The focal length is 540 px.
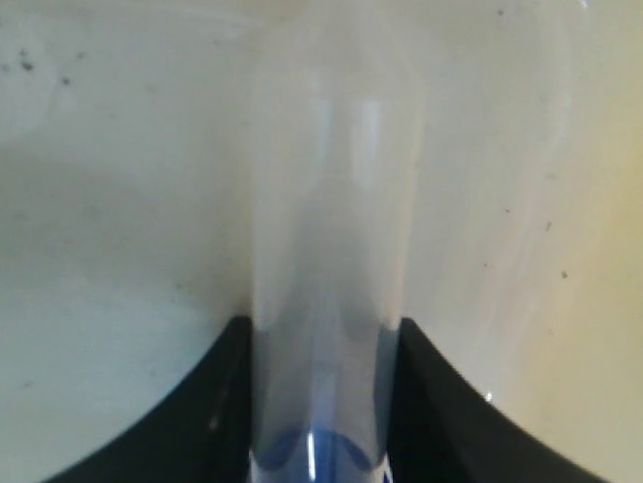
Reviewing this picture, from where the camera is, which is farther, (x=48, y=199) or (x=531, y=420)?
(x=531, y=420)

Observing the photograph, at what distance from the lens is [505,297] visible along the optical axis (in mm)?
126

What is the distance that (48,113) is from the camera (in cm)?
8.2

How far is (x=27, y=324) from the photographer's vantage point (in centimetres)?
9.8

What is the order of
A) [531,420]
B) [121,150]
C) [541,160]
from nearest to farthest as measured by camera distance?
[121,150] → [541,160] → [531,420]

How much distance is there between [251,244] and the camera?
10.4 centimetres

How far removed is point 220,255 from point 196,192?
0.045 feet

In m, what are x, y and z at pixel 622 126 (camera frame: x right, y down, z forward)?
(0.062, -0.023, 0.112)

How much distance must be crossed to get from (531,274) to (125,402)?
0.09 metres

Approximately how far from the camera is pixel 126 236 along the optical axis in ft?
0.31

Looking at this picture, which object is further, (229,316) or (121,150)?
(229,316)

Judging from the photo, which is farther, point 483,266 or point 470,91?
point 483,266

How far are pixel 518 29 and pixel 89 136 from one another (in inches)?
2.94

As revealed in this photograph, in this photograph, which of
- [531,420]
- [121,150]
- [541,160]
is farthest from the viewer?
[531,420]

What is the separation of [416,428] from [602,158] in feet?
0.23

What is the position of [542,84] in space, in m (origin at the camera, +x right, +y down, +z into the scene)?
(0.041, -0.029, 0.102)

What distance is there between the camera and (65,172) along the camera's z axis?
87mm

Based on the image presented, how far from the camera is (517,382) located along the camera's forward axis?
0.14 metres

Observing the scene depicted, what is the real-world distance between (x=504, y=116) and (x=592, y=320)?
0.06m

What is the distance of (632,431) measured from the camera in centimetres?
15.0

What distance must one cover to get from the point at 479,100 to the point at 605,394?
0.10 meters

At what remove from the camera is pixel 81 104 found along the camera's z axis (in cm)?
8.3

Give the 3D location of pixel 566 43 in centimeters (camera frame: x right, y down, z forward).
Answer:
(4.5, -3.6, 9.9)
